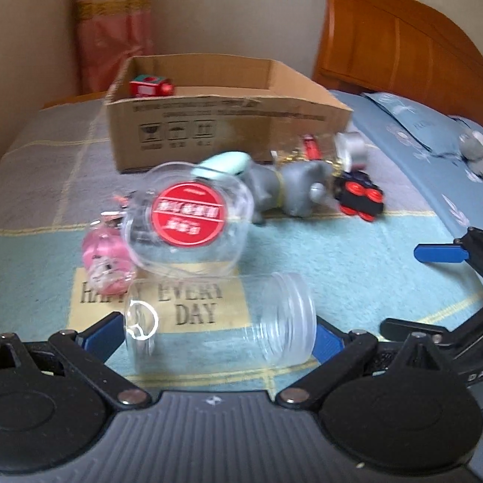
Would the red label located at (188,215) make it through a 0.84 inches-wide passage? Reply YES or NO.
=> NO
Taking depth into account, what's the distance between the red label located at (188,215) and the pink keychain located at (110,267)? [inches] Round it.
=> 2
At what distance from the camera does the red label located at (188,215) appear? [inches] Round it.
=> 6
Which is nearer to the camera, would you say: the pink keychain or the cardboard box?
=> pink keychain
